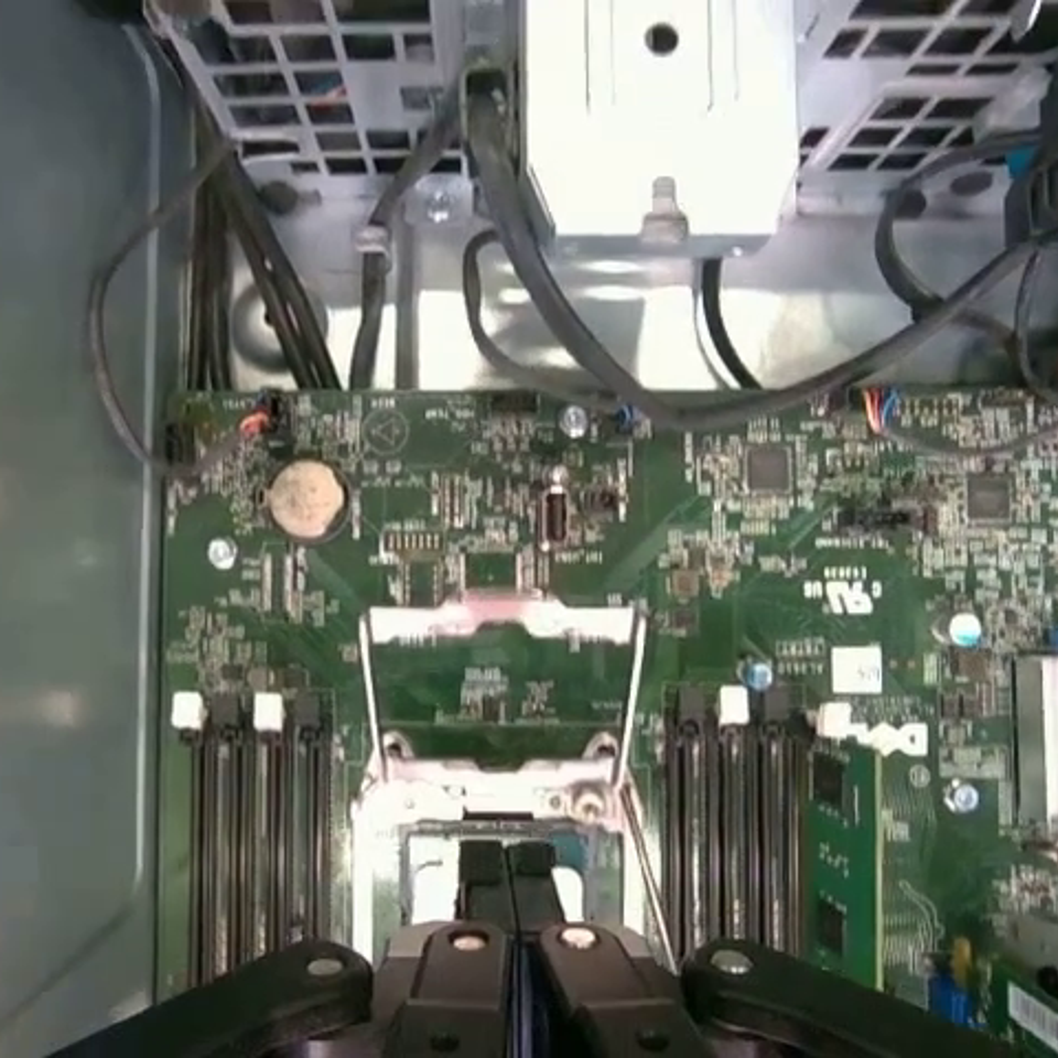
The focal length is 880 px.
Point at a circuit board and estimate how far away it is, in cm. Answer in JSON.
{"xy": [840, 594], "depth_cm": 23.0}
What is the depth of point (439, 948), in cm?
10.8
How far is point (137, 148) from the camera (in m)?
0.225
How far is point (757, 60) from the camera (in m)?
0.155
